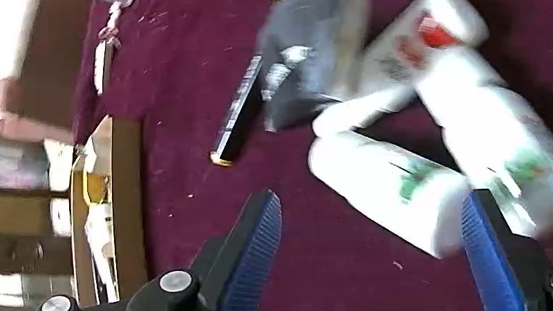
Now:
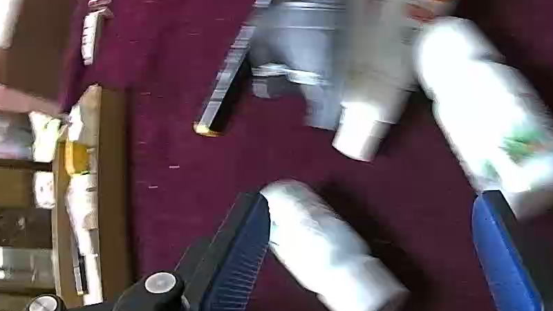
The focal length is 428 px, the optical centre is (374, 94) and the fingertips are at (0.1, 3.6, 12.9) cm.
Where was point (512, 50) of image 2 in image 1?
[512, 73]
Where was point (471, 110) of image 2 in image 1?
[478, 135]
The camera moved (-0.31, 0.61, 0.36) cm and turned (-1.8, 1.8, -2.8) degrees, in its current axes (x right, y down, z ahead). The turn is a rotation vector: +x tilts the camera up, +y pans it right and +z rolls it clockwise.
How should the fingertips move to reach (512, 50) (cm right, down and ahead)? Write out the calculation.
Same point in image 1: (512, 73)
Lens distortion: small
With the camera's turn undone = (512, 73) rotated by (1.8, -1.8, 2.8) degrees = (499, 66)
Shift in y = 66 - 50 = 16 px
Pixels from centre = 66 - 94 = -28 px
Depth = (focal length * move down - pixels from centre * move ahead) / shift = (428 * 0.61 - (-28) * 0.36) / 16 = (261.08 - (-10.08)) / 16 = 271.16 / 16 = 16.9 cm
Right of the camera ≈ 5.7 cm
Down from the camera ≈ -1.8 cm
Offset = (right, down, depth) - fingertips = (5.7, -1.8, 16.9) - (0.1, 3.6, 12.9) = (5.6, -5.4, 4.0) cm
Between the fingers? no
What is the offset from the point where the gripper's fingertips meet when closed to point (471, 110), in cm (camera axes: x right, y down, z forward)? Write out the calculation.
Same point in image 1: (478, 135)
Lens distortion: small
With the camera's turn undone = (478, 135) rotated by (1.8, -1.8, 2.8) degrees = (462, 126)
Shift in y = 126 - 110 = 16 px
Pixels from centre = 126 - 94 = 32 px
Depth = (focal length * move down - pixels from centre * move ahead) / shift = (428 * 0.61 - 32 * 0.36) / 16 = (261.08 - 11.52) / 16 = 249.56 / 16 = 15.6 cm
Right of the camera = (x - centre x) * depth / focal length = (471 - 374) * 15.6 / 428 = 3.5 cm
Down from the camera = (y - centre y) * depth / focal length = (110 - 94) * 15.6 / 428 = 0.6 cm
Offset = (right, down, depth) - fingertips = (3.5, 0.6, 15.6) - (0.1, 3.6, 12.9) = (3.4, -3.0, 2.7) cm
Between the fingers? no
